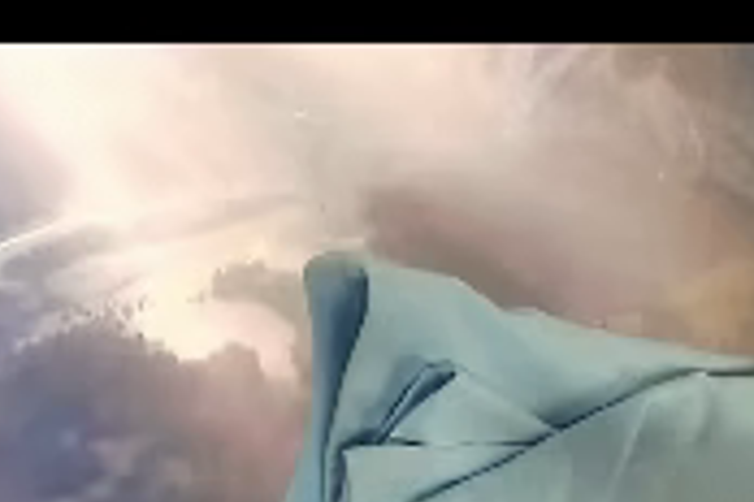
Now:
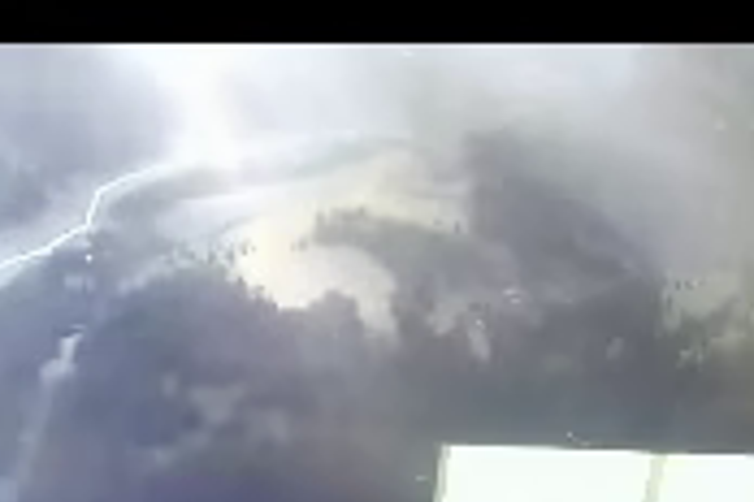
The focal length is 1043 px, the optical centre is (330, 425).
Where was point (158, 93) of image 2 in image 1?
[49, 156]
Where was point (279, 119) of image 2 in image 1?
[172, 178]
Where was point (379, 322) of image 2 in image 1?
[279, 371]
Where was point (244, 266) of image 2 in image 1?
[142, 321]
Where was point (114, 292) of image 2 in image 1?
[10, 349]
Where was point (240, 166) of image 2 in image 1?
[134, 224]
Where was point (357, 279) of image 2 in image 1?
[256, 330]
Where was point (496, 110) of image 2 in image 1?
[390, 164]
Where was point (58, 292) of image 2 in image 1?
out of view
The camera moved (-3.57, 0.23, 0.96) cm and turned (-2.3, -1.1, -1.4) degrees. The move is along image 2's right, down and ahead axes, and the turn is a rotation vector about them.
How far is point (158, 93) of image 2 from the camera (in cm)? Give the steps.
In image 1: (49, 156)
Lens distortion: small
With the camera's turn undone = (49, 156) rotated by (2.3, 1.1, 1.4) degrees = (75, 106)
Shift in x = 75 − 158 = -83 px
Pixels from centre = 75 − 330 = -255 px
Depth = (focal length × move right − pixels from centre × move ahead) / shift = (1043 × (-3.57) − (-255) × 0.96) / (-83) = (-3723.51 − (-244.8)) / (-83) = -3478.71 / (-83) = 41.9 cm
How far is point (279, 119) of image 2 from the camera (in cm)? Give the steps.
In image 1: (172, 178)
Lens distortion: small
With the camera's turn undone = (172, 178) rotated by (2.3, 1.1, 1.4) degrees = (198, 130)
Shift in x = 198 − 279 = -81 px
Pixels from centre = 198 − 330 = -132 px
Depth = (focal length × move right − pixels from centre × move ahead) / shift = (1043 × (-3.57) − (-132) × 0.96) / (-81) = (-3723.51 − (-126.72)) / (-81) = -3596.79 / (-81) = 44.4 cm
